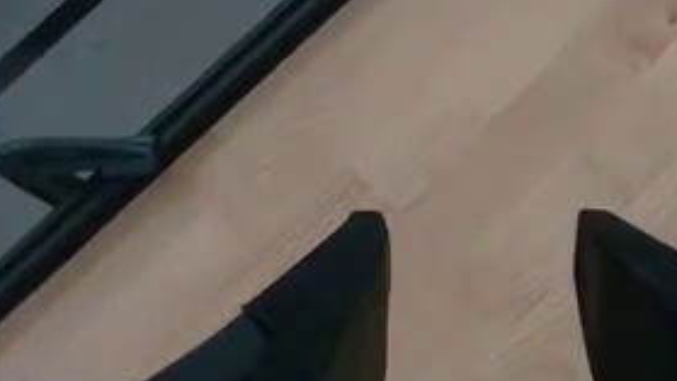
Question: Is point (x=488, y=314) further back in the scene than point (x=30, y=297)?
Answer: no

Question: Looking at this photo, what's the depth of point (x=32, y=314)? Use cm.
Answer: approximately 47.5 cm

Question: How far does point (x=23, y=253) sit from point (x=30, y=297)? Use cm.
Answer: approximately 2.7 cm

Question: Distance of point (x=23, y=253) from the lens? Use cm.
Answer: approximately 47.3 cm

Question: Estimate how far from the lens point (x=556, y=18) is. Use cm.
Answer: approximately 43.6 cm

